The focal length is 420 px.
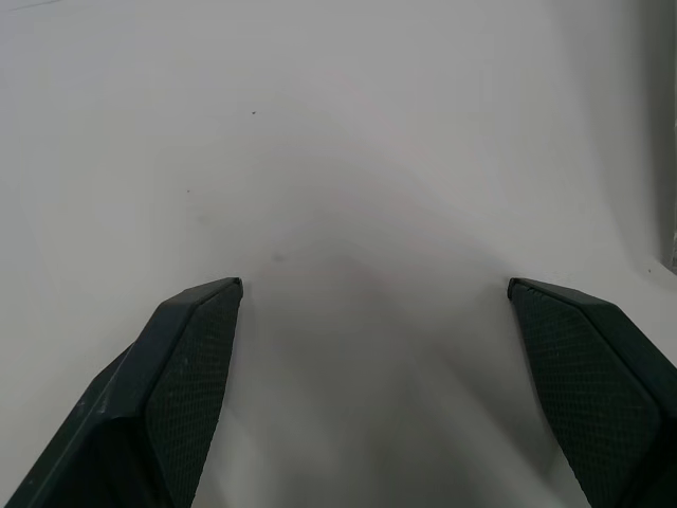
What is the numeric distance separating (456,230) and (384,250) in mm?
20

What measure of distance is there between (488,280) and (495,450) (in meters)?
0.038

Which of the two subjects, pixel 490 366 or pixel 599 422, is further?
pixel 490 366

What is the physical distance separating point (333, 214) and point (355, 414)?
0.165 feet

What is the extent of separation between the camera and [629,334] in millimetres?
66

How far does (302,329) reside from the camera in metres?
0.098

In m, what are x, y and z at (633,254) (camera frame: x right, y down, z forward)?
(0.073, 0.000, 0.102)

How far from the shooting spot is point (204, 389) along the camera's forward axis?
0.075 m

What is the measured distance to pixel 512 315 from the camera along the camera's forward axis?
97 millimetres

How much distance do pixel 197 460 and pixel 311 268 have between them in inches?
1.95

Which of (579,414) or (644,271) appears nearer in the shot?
(579,414)

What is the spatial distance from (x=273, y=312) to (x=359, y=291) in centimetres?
2.1

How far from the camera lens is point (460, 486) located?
8.3cm

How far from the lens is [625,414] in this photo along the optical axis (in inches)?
2.39

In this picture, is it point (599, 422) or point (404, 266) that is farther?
point (404, 266)

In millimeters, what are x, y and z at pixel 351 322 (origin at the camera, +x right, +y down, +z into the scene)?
(3, 15, 98)

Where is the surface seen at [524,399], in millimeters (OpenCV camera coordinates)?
(40, 31, 89)

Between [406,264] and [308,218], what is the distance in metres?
0.028

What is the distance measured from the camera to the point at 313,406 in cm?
9.0

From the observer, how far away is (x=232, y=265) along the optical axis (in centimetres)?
10.6

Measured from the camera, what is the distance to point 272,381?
9.3 centimetres
